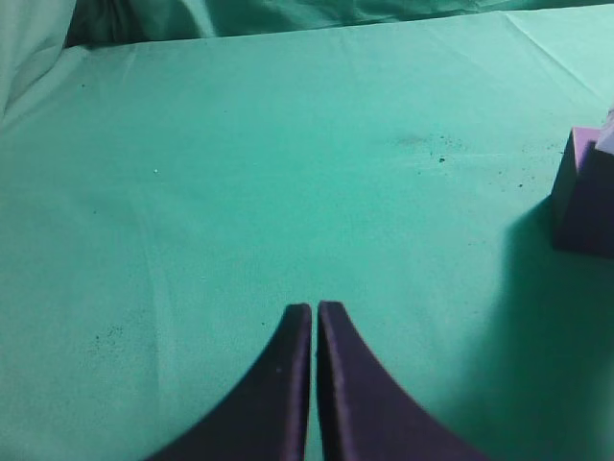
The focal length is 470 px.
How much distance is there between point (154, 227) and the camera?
0.368 metres

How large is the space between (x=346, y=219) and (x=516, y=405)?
168mm

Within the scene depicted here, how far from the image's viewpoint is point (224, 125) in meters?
0.478

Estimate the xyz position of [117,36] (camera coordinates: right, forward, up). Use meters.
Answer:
(-0.264, 0.664, 0.248)

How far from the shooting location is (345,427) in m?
0.068

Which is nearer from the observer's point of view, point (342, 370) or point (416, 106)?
point (342, 370)

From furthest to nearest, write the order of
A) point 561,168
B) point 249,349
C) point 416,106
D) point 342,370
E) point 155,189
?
1. point 416,106
2. point 155,189
3. point 561,168
4. point 249,349
5. point 342,370

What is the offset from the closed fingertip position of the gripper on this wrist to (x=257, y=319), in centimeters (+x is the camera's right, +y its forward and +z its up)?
(-3.3, 17.2, -3.3)

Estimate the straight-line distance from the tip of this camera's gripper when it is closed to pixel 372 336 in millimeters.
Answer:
164

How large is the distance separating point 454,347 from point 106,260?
244 mm

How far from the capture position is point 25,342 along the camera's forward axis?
295mm

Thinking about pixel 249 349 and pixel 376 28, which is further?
pixel 376 28

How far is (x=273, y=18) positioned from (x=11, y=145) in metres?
0.368

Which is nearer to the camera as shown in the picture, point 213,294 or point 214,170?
point 213,294

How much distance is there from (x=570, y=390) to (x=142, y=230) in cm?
29.9

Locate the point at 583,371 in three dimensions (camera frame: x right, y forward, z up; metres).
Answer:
(0.145, 0.249, -0.082)

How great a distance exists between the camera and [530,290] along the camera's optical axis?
293 millimetres

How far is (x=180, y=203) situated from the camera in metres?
0.388

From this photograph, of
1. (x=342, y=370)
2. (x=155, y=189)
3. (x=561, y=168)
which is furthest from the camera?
(x=155, y=189)

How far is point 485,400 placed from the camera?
9.55 inches

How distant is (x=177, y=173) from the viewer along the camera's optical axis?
421mm

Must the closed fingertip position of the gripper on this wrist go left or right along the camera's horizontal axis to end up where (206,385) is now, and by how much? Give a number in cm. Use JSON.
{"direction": "left", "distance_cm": 5.8}

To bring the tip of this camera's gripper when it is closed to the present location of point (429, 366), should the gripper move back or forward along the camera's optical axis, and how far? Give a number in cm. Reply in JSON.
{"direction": "forward", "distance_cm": 13.9}

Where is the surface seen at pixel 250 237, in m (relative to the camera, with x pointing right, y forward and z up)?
(-0.042, 0.350, -0.017)

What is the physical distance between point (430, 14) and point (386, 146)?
326 mm

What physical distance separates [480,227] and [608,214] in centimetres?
7.8

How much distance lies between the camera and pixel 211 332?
0.950 ft
